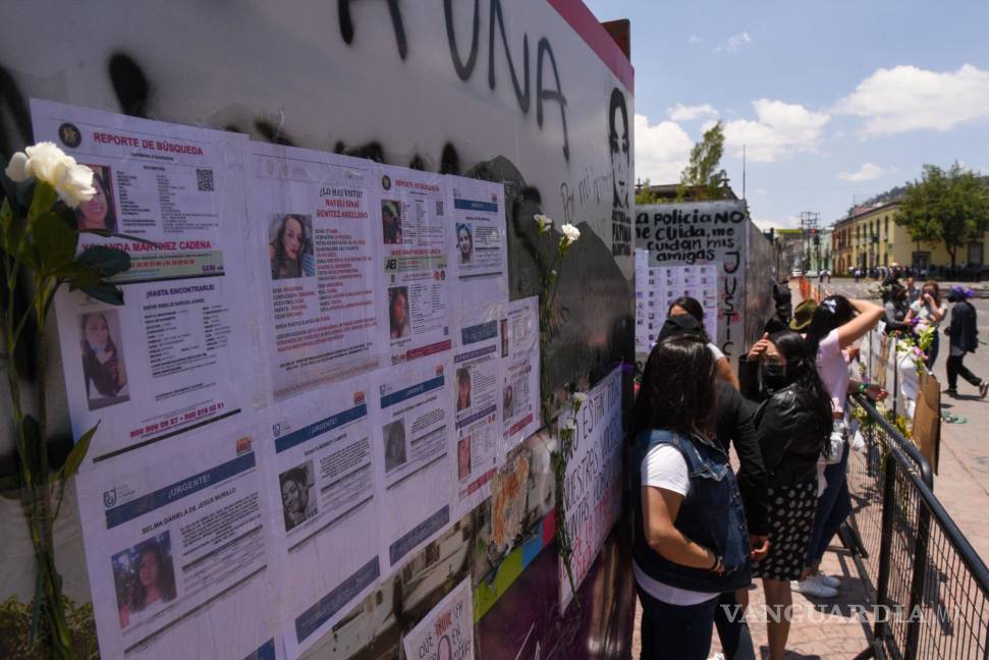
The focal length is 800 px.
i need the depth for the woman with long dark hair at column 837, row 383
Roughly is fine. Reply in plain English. Measured from the camera, the woman with long dark hair at column 837, row 383 is 4.1 meters away.
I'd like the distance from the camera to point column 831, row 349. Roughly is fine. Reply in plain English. The distance from the camera to point column 831, row 349 comes out to 4.1 meters.
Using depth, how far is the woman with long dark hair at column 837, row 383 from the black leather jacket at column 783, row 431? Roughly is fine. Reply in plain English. As the crow flies, the woman with long dark hair at column 837, row 383 to the black leather jacket at column 783, row 431 is 1.1 meters.
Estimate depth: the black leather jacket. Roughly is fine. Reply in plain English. In camera coordinates, the black leather jacket has a depth of 3.1 meters.
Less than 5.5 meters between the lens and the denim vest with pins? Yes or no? yes
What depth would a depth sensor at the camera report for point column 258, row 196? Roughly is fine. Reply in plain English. Point column 258, row 196 sits 1.3 meters from the camera.
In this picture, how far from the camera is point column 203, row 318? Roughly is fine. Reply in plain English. From where the picture was taken, point column 203, row 318 is about 1.2 meters away.
